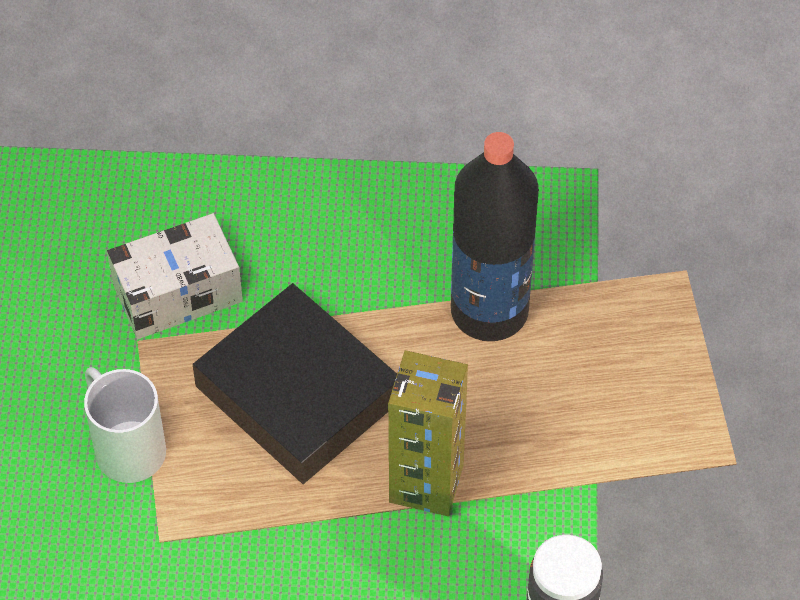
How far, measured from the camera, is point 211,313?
271.6 centimetres

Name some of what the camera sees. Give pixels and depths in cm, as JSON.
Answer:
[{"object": "jar", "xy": [565, 570], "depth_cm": 237.9}, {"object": "box", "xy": [296, 382], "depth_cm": 260.7}]

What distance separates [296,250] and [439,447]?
40.3cm

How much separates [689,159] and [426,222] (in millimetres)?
1058

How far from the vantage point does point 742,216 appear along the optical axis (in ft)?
12.098

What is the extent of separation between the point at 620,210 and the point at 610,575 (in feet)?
2.030

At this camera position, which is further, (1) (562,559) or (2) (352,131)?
(2) (352,131)

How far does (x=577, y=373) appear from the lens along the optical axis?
8.760ft

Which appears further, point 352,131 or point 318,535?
point 352,131

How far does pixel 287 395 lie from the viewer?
8.523 ft

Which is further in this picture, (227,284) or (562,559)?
(227,284)

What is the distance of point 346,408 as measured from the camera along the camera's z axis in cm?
258.9

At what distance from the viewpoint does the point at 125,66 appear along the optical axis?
12.614 feet

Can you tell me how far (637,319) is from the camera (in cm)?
270.8

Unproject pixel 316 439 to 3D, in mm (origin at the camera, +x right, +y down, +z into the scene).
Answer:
(-89, 148, 2569)

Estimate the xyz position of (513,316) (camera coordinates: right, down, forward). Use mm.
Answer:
(125, 18, 2662)

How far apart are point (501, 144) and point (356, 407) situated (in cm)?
34.0

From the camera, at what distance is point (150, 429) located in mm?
2529
